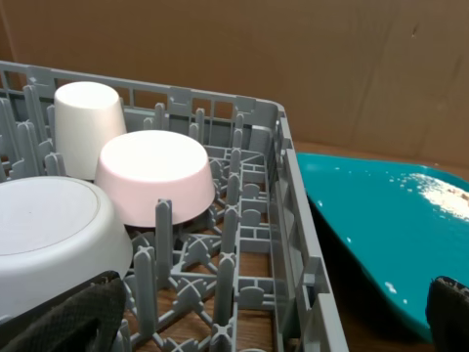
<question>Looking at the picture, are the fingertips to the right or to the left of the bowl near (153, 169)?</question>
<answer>right</answer>
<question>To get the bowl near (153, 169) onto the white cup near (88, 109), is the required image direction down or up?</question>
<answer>up</answer>
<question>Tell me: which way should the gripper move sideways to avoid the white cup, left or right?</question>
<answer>right</answer>
